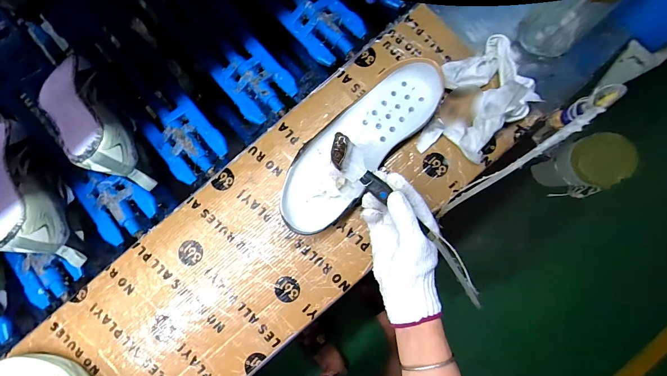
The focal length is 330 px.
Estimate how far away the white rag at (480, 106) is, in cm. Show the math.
Edge pixels: (417, 150), (514, 54)
Physical size: about 17.4 cm
Apparent size = sqrt((514 - 417)^2 + (150 - 54)^2) = 136 px
Distance = focal length * physical size / apparent size = 330 * 17.4 / 136 = 42.2 cm
